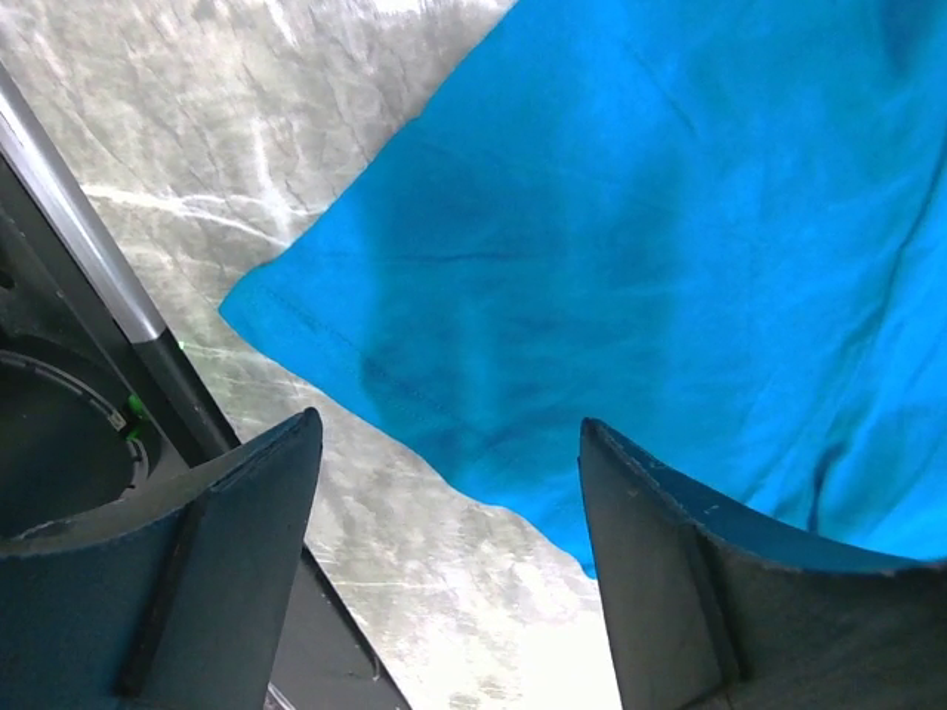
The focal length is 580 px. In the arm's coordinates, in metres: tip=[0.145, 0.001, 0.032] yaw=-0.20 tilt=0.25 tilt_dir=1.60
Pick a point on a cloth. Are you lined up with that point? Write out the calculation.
Cloth: at (656, 221)
Spot straight below the gripper: (458, 361)
Gap right in the picture ≈ 0.049 m
Gap up in the picture ≈ 0.047 m
Picture right, in the arm's axes = (cos(yaw), sin(yaw)) = (cos(-0.20), sin(-0.20)) = (0.980, -0.199)
Picture up, in the arm's axes = (-sin(yaw), cos(yaw)) = (0.199, 0.980)
Move = gap right × picture right + gap up × picture up = 0.049 × (0.980, -0.199) + 0.047 × (0.199, 0.980) = (0.057, 0.036) m
Target = tip + move = (0.145, 0.001) + (0.057, 0.036) = (0.202, 0.037) m
Length of the move = √(0.057² + 0.036²) = 0.067 m
Lined up (within 0.02 m)? 0.067 ≥ 0.02, so no
